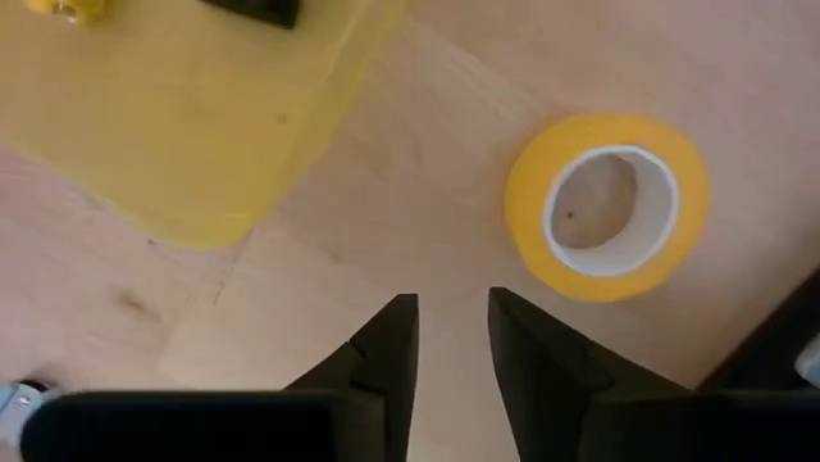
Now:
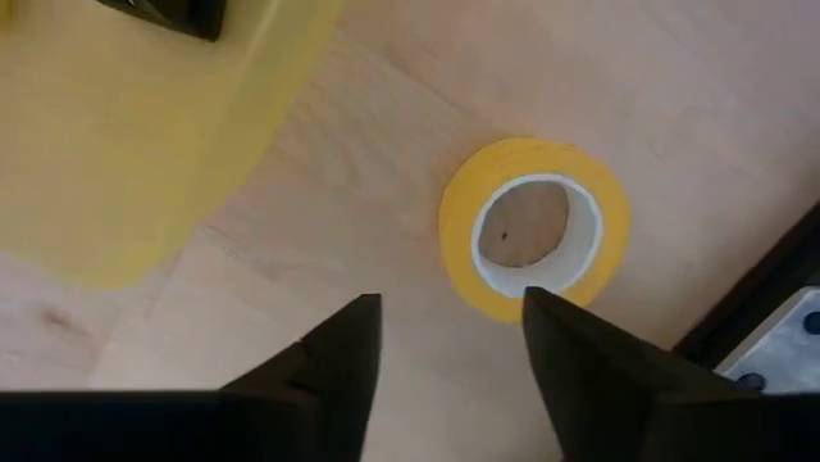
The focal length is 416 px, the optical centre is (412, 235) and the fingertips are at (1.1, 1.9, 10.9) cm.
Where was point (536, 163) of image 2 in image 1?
[609, 135]
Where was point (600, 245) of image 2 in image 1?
[676, 220]
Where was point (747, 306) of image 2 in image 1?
out of view
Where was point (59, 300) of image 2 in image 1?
[135, 284]
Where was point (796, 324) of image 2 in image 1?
out of view
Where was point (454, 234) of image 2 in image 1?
[524, 210]
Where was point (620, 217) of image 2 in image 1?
[698, 190]
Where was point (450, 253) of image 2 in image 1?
[520, 232]
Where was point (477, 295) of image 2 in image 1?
[553, 275]
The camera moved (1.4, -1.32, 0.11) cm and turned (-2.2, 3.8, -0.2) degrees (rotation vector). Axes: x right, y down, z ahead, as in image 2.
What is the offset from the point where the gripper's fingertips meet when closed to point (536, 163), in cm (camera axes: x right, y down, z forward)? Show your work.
Same point in image 1: (609, 135)
Lens distortion: small
Corrected for the turn = (609, 135) rotated by (2.2, -3.8, 0.2) degrees = (578, 122)
Parallax in x = 578 - 536 = 42 px
Pixels from centre = 578 - 412 = 166 px
Depth = (focal length × move right - pixels from centre × move ahead) / parallax = (416 × 1.4 - 166 × 0.11) / 42 = (582.4 - 18.26) / 42 = 564.14 / 42 = 13.4 cm
Right of the camera = (x - centre x) × depth / focal length = (536 - 412) × 13.4 / 416 = 4.0 cm
Down from the camera = (y - centre y) × depth / focal length = (163 - 235) × 13.4 / 416 = -2.3 cm
Offset = (right, down, depth) - fingertips = (4.0, -2.3, 13.4) - (1.1, 1.9, 10.9) = (2.9, -4.2, 2.5) cm
Between the fingers? no
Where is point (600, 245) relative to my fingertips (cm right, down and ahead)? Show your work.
Same point in image 1: (676, 220)
Lens distortion: small
Corrected for the turn = (676, 220) rotated by (2.2, -3.8, 0.2) degrees = (639, 206)
Parallax in x = 639 - 600 = 39 px
Pixels from centre = 639 - 412 = 227 px
Depth = (focal length × move right - pixels from centre × move ahead) / parallax = (416 × 1.4 - 227 × 0.11) / 39 = (582.4 - 24.97) / 39 = 557.43 / 39 = 14.3 cm
Right of the camera = (x - centre x) × depth / focal length = (600 - 412) × 14.3 / 416 = 6.5 cm
Down from the camera = (y - centre y) × depth / focal length = (245 - 235) × 14.3 / 416 = 0.3 cm
Offset = (right, down, depth) - fingertips = (6.5, 0.3, 14.3) - (1.1, 1.9, 10.9) = (5.4, -1.6, 3.4) cm
Between the fingers? no
